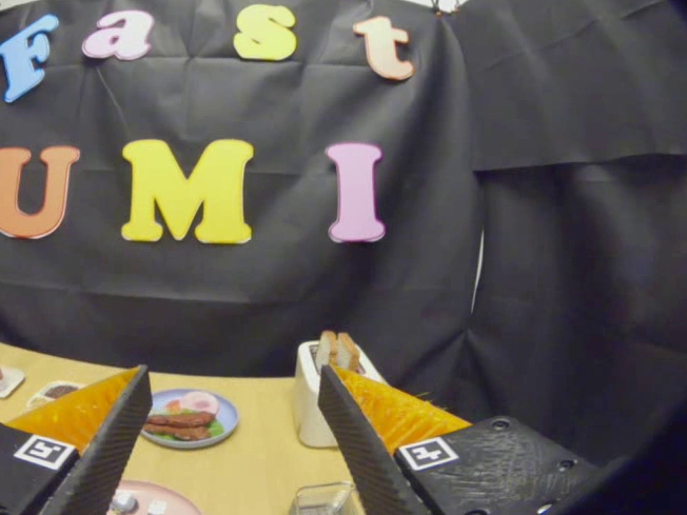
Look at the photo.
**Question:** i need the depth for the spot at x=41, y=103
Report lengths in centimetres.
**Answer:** 55.9 centimetres

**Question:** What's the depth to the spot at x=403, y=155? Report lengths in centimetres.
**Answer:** 92.5 centimetres

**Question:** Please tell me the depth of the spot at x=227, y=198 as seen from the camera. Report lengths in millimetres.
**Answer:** 810 millimetres

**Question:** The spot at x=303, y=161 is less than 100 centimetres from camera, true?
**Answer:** yep

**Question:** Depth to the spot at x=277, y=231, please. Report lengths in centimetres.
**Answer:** 85.9 centimetres

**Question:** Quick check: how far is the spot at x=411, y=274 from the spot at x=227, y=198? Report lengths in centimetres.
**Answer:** 56.5 centimetres

